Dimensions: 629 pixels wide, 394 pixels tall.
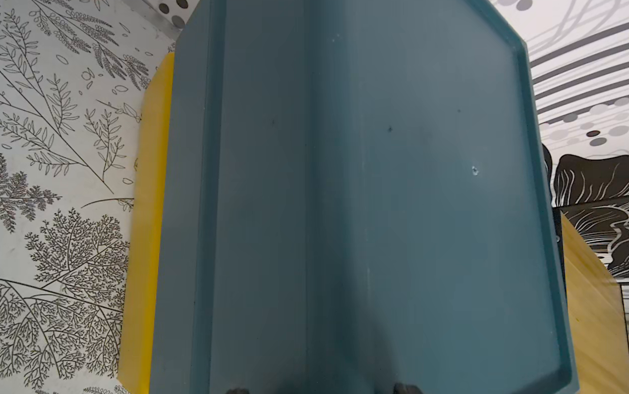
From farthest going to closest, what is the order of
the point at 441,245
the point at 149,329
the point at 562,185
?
the point at 562,185, the point at 149,329, the point at 441,245

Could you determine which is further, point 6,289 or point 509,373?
point 6,289

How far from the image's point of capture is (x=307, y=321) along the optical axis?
0.083 metres

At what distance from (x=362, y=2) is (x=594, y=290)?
1.767 ft

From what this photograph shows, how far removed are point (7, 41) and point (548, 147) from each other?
1.635 ft

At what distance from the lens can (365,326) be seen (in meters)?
0.083

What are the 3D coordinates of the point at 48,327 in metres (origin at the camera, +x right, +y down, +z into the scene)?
(-0.172, 0.079, 0.216)

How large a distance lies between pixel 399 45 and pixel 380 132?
41mm

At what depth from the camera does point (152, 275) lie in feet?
0.660

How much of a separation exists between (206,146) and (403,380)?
4.80 inches

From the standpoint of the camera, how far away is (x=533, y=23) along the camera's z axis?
0.934 ft

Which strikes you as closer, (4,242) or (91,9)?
(4,242)

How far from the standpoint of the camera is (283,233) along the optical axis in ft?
0.327

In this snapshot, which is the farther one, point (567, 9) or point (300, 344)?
point (567, 9)

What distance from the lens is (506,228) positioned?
0.172 m

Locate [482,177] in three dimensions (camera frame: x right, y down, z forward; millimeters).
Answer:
(82, -9, 165)

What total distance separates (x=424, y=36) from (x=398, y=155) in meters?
0.062

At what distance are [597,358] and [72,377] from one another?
0.556 metres

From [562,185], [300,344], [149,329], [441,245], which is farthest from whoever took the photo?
[562,185]

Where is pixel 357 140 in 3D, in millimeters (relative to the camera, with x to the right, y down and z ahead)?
(13, -15, 99)

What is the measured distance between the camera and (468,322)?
13.3 centimetres

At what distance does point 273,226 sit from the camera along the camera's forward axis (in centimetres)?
10.5

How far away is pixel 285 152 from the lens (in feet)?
0.351
